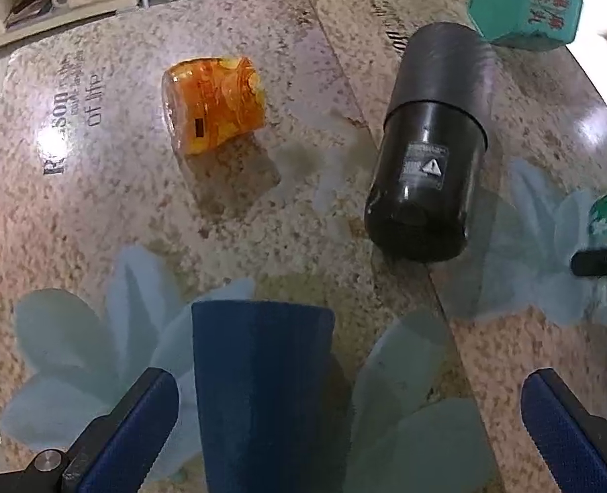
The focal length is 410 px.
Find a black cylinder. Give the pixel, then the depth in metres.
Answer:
(432, 151), 0.223 metres

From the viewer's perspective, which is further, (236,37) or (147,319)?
(236,37)

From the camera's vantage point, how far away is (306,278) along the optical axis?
10.31 inches

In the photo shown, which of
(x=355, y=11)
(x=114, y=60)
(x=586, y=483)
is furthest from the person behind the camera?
(x=355, y=11)

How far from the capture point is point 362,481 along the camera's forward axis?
21.8 centimetres

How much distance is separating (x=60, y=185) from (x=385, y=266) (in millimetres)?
244

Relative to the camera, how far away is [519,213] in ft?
0.971

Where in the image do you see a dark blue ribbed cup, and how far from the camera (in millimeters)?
[258,413], 171 millimeters

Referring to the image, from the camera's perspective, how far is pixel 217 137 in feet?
0.831

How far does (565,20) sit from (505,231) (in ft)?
0.811

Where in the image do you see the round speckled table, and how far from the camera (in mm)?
(110, 185), 272 mm

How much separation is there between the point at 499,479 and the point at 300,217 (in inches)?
8.86

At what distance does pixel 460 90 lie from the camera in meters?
0.239

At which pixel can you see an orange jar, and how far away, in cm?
(214,104), 23.8 cm

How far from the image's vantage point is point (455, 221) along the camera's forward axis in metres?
0.221

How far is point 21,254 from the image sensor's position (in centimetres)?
24.7

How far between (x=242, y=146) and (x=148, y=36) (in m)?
0.163

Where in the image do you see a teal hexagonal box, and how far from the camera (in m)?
(526, 0), 0.296 m

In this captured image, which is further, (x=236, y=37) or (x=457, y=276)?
(x=236, y=37)

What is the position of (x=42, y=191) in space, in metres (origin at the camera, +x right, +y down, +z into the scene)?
(-0.199, -0.042, 0.266)

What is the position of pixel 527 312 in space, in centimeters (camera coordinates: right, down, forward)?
(16.2, 4.8, 26.6)

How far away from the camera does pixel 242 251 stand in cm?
26.4
